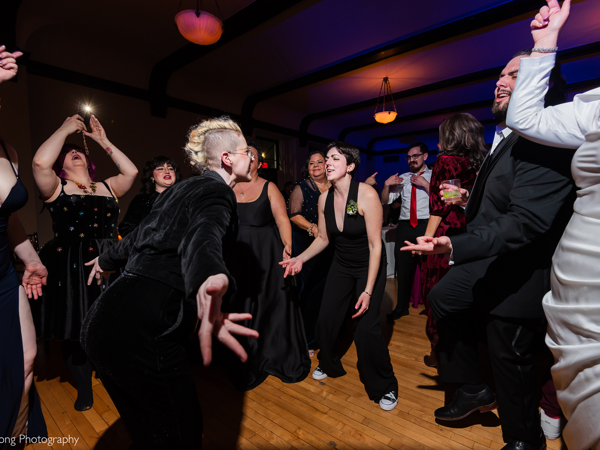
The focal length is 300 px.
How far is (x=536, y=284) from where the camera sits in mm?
1235

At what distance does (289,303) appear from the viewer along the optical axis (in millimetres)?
2328

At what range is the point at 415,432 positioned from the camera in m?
1.63

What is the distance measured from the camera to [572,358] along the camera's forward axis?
865 millimetres

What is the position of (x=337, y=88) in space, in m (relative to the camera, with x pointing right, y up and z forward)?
(1.05, 3.76, 8.18)

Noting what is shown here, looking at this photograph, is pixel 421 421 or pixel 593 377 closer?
pixel 593 377

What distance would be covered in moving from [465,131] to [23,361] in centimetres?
286

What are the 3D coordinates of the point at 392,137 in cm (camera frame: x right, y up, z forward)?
(432, 409, 1379)

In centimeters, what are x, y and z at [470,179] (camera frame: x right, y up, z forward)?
(122, 32, 210)

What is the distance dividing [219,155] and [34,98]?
552 centimetres

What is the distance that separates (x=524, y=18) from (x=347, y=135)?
8827mm

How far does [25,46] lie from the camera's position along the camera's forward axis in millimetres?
4684

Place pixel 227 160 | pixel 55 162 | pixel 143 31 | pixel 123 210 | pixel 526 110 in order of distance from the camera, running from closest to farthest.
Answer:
pixel 526 110
pixel 227 160
pixel 55 162
pixel 143 31
pixel 123 210

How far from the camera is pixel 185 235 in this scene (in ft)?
3.24

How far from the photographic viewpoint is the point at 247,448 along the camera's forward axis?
62.3 inches

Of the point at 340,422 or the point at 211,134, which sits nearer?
the point at 211,134

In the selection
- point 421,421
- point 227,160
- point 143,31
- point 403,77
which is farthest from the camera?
point 403,77

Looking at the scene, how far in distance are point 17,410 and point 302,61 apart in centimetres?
680

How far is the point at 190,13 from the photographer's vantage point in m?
3.50

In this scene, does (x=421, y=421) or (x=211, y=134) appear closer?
(x=211, y=134)

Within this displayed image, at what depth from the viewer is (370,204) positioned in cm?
190

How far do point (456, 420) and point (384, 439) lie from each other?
17.5 inches

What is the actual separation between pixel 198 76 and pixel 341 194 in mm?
6417
